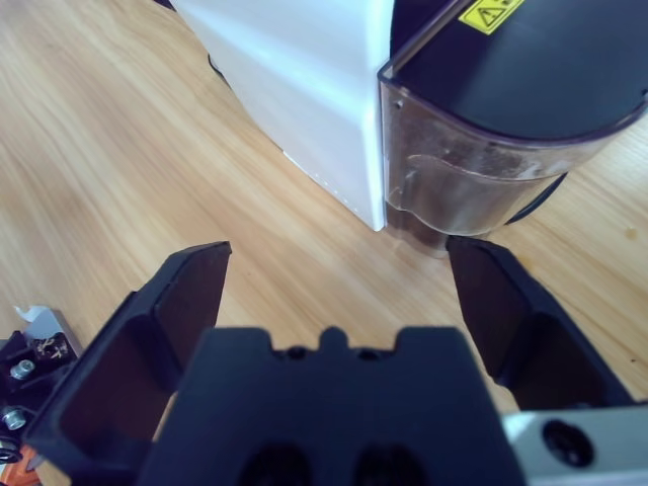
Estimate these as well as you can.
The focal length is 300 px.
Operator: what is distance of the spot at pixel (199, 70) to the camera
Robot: 34.6cm.
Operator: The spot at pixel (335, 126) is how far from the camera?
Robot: 14.5cm.
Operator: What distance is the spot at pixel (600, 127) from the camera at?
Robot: 8.3cm.
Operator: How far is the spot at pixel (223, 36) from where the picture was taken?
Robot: 17.2cm.
